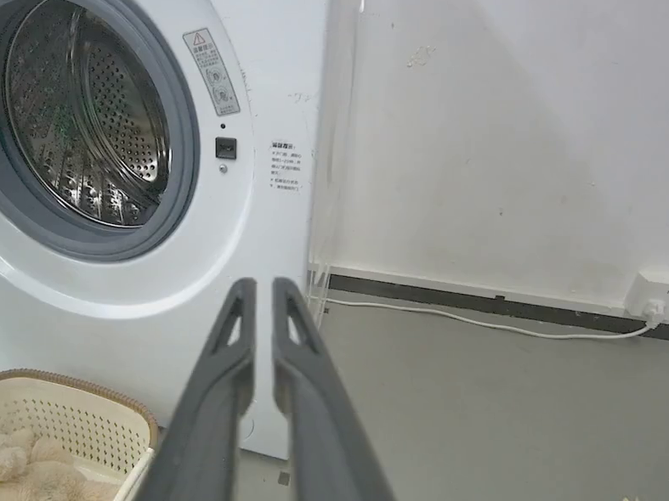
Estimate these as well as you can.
Query: Locate a scuffed white painted wall and estimate the distance from the camera (cm). Format: JSON
Result: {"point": [562, 117], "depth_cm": 87}
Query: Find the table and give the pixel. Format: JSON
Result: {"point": null}
Query: The white wall socket block — depth in cm? Roughly is fine. Format: JSON
Result: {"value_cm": 97}
Query: What distance separates the surface at <408, 107> from the camera in cm? Roughly is fine. Format: JSON
Result: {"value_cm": 89}
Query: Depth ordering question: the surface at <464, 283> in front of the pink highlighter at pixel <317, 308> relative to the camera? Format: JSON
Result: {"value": null}
